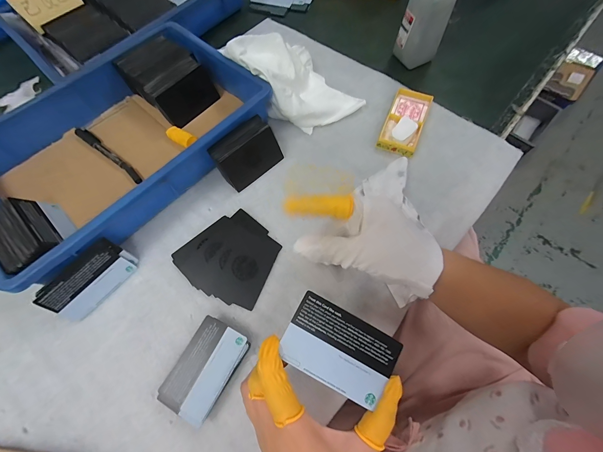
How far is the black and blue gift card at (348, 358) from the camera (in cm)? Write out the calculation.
Edge pixels: (290, 322), (388, 378)
Real size across the view: about 8.6 cm
Size in pixels = sqrt((388 - 290)^2 + (378 - 322)^2) = 113 px
Focal length: about 270 px
Distance from the camera = focal length * real size / size in pixels = 270 * 8.6 / 113 = 20.5 cm
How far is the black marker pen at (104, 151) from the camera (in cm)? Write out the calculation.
Edge pixels: (77, 128), (142, 181)
Real size across the view: about 12.2 cm
Size in pixels = sqrt((142 - 77)^2 + (181 - 128)^2) = 84 px
Distance from the camera = focal length * real size / size in pixels = 270 * 12.2 / 84 = 39.2 cm
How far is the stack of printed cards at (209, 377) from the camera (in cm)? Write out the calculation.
Edge pixels: (232, 328), (176, 413)
Real size across the view: about 10.8 cm
Size in pixels = sqrt((232 - 176)^2 + (413 - 328)^2) = 102 px
Distance from the camera = focal length * real size / size in pixels = 270 * 10.8 / 102 = 28.6 cm
